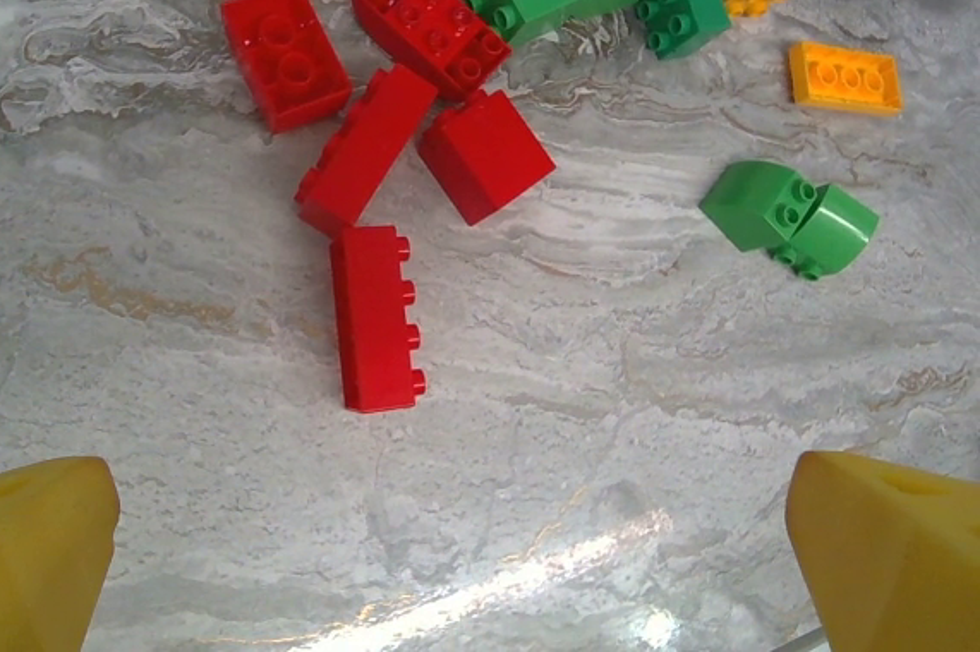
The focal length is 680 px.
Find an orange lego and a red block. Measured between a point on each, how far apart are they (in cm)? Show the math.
Orange lego: pixel (833, 78), depth: about 34.7 cm
Red block: pixel (284, 52), depth: about 25.0 cm
Gap across the image: about 26.3 cm
Depth gap = 34.7 - 25.0 = 9.7 cm
Total distance = sqrt(gap across the image^2 + depth gap^2) = sqrt(26.3^2 + 9.7^2) = 28.0 cm
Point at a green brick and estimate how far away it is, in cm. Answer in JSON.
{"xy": [680, 9], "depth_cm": 30.6}
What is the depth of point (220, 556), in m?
0.230
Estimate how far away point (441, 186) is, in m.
0.280
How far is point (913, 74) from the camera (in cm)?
38.3
